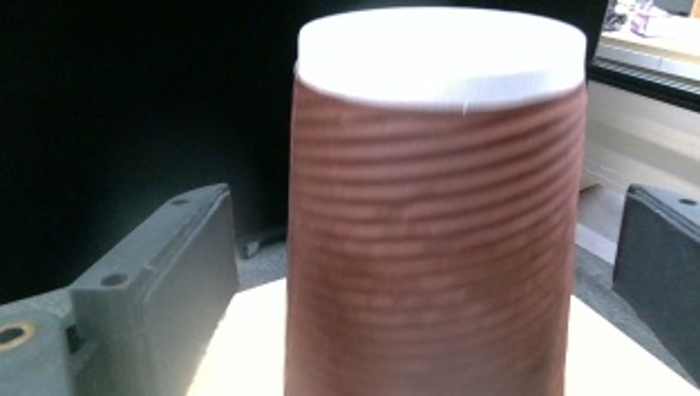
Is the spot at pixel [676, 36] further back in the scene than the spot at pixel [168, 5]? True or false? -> True
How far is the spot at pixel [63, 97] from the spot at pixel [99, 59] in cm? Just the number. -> 11.8
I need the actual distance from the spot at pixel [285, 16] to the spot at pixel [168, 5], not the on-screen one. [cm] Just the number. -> 27.9
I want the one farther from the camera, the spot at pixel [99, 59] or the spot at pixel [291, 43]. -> spot at pixel [291, 43]
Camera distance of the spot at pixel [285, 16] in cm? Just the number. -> 124.7
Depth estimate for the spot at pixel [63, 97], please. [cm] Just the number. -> 112.6
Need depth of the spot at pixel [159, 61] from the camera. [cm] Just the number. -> 117.4
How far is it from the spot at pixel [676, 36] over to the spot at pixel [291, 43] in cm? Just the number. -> 117.1
